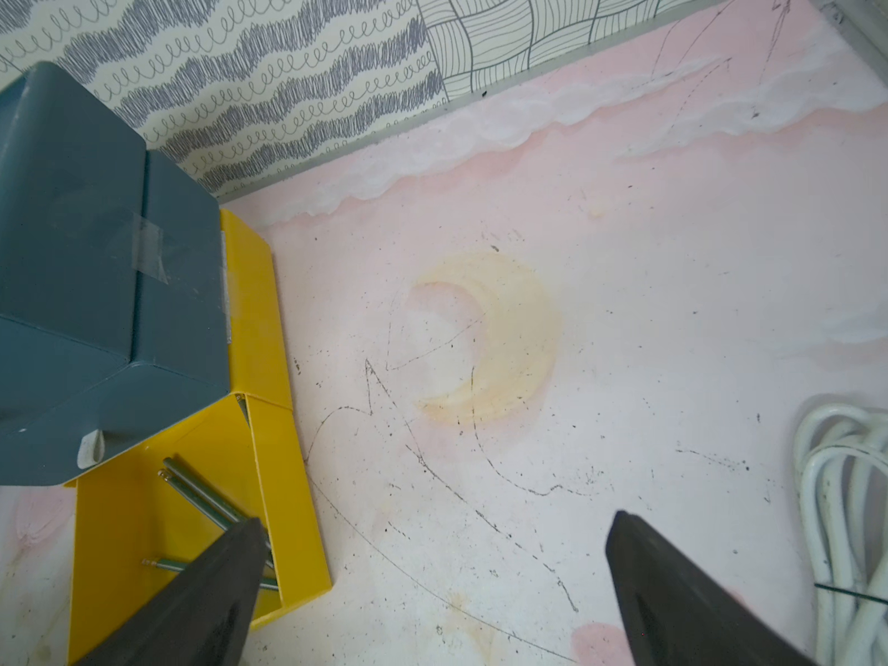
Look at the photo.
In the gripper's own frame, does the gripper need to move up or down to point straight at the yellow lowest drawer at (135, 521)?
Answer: down
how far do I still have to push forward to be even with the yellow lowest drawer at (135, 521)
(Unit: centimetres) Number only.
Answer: 17.7
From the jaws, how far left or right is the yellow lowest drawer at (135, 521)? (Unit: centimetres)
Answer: 28.7 to the left
